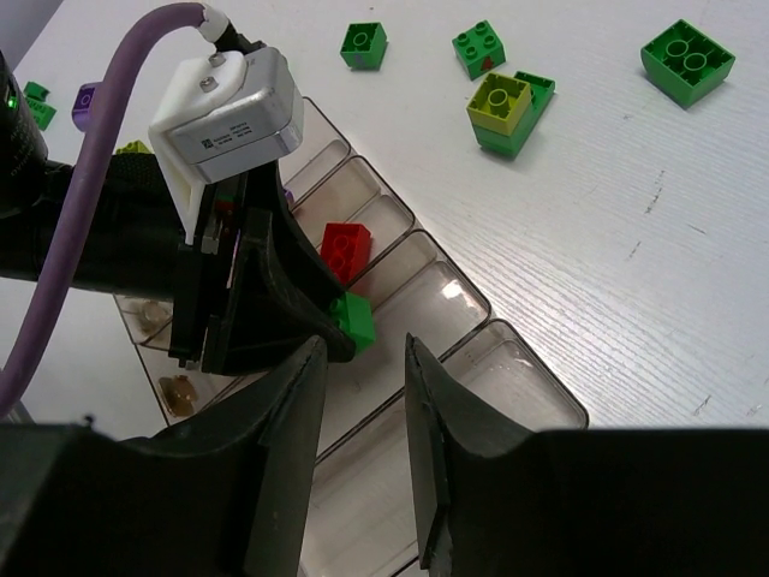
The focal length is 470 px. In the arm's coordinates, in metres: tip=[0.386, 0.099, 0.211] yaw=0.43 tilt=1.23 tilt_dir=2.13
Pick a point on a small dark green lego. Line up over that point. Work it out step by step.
Small dark green lego: at (364, 47)
Spot straight below the gripper: (473, 405)
Gap right in the picture ≈ -0.076 m
Gap up in the picture ≈ 0.311 m
Picture right, in the arm's axes = (cos(yaw), sin(yaw)) = (cos(0.43), sin(0.43)) = (0.909, 0.417)
Picture up, in the arm's axes = (-sin(yaw), cos(yaw)) = (-0.417, 0.909)
Move = gap right * picture right + gap up * picture up = -0.076 * (0.909, 0.417) + 0.311 * (-0.417, 0.909) = (-0.199, 0.251) m
Goal = tip + move = (0.386, 0.099) + (-0.199, 0.251) = (0.187, 0.350) m
Length of the move = sqrt((-0.199)^2 + 0.251^2) = 0.320 m
Lined up to begin with (within 0.02 m)? 0.320 >= 0.02, so no
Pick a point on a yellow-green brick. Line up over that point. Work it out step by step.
Yellow-green brick: at (500, 101)
Spot straight below the gripper: (473, 405)
Gap right in the picture ≈ 0.038 m
Gap up in the picture ≈ 0.205 m
Picture right, in the arm's axes = (cos(yaw), sin(yaw)) = (cos(0.43), sin(0.43)) = (0.909, 0.417)
Picture up, in the arm's axes = (-sin(yaw), cos(yaw)) = (-0.417, 0.909)
Move = gap right * picture right + gap up * picture up = 0.038 * (0.909, 0.417) + 0.205 * (-0.417, 0.909) = (-0.051, 0.202) m
Goal = tip + move = (0.386, 0.099) + (-0.051, 0.202) = (0.335, 0.301) m
Length of the move = sqrt((-0.051)^2 + 0.202^2) = 0.208 m
Lined up to begin with (within 0.02 m)? 0.208 >= 0.02, so no
